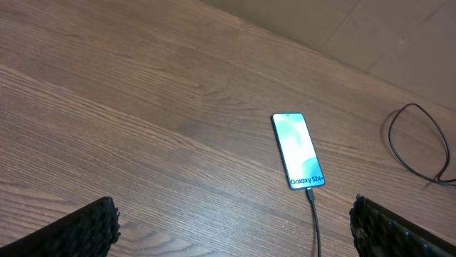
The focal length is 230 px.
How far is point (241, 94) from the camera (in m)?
0.496
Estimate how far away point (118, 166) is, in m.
0.371
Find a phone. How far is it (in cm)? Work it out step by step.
Position in the image: (300, 159)
Endpoints: (287, 114), (308, 187)
Size in pixels = sqrt((308 - 287)^2 + (187 - 114)^2) = 76 px
Real size: about 15.3 cm
Depth = focal length * real size / size in pixels = 230 * 15.3 / 76 = 46.3 cm
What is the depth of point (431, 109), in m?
0.635
